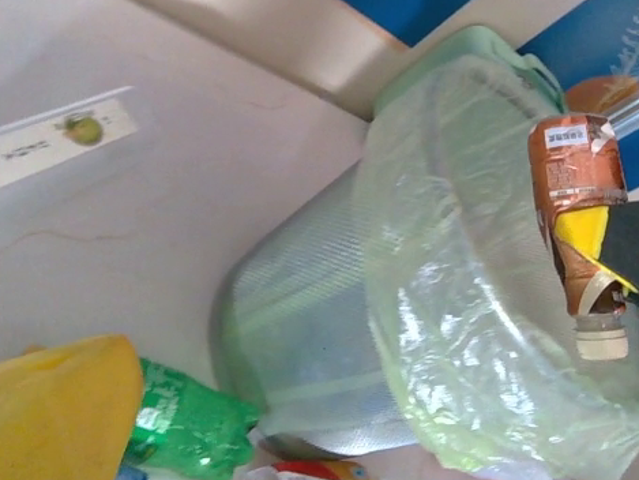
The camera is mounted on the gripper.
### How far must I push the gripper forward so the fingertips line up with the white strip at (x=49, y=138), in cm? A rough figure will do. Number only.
28

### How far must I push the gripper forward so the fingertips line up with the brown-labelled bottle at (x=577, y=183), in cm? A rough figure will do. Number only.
25

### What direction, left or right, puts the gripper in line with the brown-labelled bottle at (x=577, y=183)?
right

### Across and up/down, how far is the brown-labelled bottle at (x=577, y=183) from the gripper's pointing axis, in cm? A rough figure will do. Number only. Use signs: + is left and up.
(-12, -10)

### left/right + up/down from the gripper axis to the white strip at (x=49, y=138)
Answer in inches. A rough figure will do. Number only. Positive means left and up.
(+10, -3)

